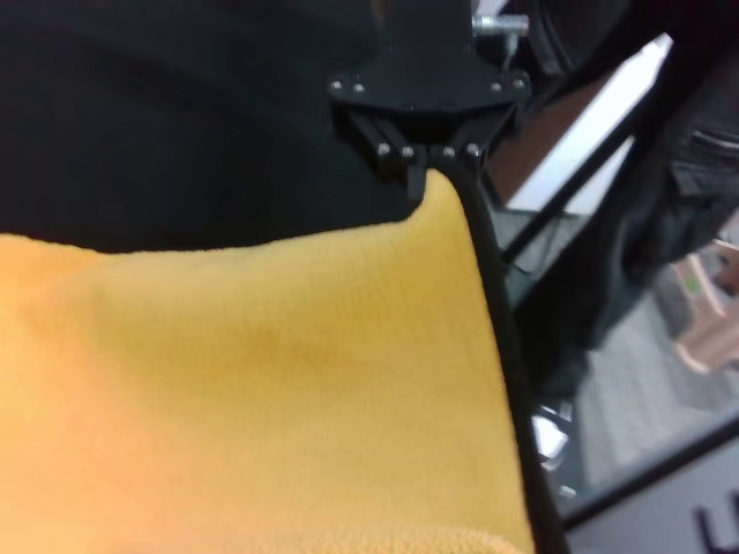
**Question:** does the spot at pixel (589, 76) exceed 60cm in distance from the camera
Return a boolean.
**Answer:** true

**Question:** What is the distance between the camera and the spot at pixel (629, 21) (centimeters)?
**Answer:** approx. 91.4cm

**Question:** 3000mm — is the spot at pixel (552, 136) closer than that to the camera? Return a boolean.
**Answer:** true

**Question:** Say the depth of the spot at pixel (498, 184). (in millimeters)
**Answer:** approx. 1904mm

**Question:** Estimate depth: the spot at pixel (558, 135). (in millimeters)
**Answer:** approx. 1699mm

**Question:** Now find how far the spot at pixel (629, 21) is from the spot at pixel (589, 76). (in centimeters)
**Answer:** approx. 10.0cm

